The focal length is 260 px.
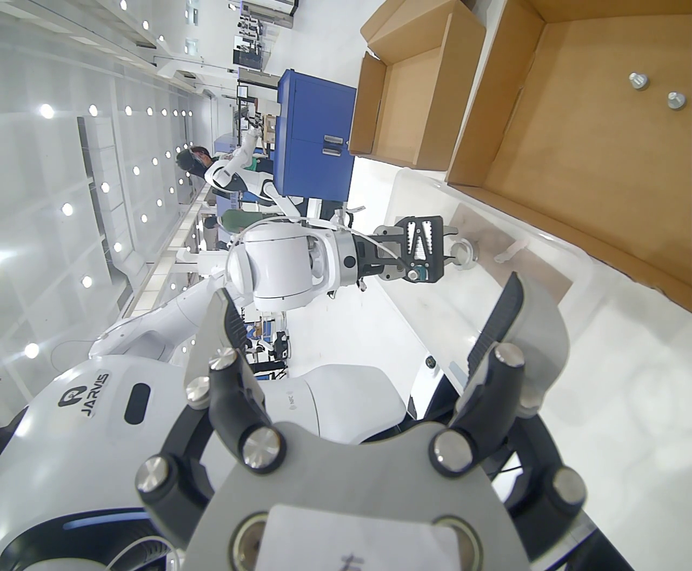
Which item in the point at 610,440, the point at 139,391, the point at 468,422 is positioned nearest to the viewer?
the point at 468,422

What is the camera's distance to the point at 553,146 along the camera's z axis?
0.934 feet

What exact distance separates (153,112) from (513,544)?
7.833 meters

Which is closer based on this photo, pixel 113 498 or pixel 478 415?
pixel 478 415

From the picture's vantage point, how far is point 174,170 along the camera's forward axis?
20.369 ft

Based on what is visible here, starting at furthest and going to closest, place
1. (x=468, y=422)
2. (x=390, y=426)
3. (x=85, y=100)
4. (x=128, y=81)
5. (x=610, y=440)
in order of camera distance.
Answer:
(x=128, y=81) → (x=85, y=100) → (x=390, y=426) → (x=610, y=440) → (x=468, y=422)

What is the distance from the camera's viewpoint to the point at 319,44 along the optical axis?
129.19 inches

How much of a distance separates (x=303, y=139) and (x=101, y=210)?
5010mm

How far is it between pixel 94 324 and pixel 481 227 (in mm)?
5782

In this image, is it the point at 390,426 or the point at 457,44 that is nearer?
the point at 457,44

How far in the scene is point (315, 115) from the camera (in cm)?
135.7

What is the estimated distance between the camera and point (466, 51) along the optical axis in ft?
1.173

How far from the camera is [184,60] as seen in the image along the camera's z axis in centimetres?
525.8

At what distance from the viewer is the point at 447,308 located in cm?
44.1

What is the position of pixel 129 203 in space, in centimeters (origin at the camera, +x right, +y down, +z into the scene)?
(-441.0, -134.1, 479.7)

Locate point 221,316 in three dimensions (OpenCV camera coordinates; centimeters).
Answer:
(-5.2, 1.8, 10.1)

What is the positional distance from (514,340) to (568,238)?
0.207 meters

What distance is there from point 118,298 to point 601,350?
6.320 metres

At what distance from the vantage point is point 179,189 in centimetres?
642.3

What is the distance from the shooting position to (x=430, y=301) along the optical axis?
0.463 metres

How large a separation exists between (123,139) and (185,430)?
672.8cm

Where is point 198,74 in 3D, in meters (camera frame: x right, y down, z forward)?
(-3.591, -4.521, 5.606)

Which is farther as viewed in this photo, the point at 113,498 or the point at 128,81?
the point at 128,81
